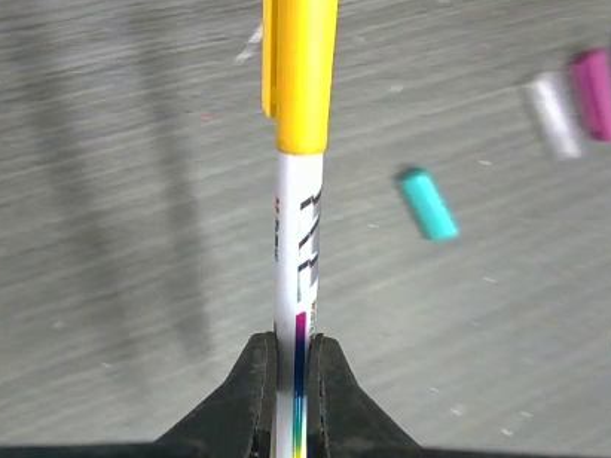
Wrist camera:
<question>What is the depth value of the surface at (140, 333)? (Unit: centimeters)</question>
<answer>The surface at (140, 333) sits about 21.3 centimeters away.</answer>
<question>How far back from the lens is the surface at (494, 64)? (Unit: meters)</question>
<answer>I'd say 0.262 meters.</answer>
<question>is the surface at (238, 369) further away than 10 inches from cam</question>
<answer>No</answer>
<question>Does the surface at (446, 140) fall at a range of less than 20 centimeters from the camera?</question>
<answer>No</answer>
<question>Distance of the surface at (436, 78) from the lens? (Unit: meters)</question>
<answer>Maybe 0.251 meters.</answer>
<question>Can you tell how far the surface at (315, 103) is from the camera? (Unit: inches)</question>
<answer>Roughly 4.6 inches from the viewpoint.</answer>
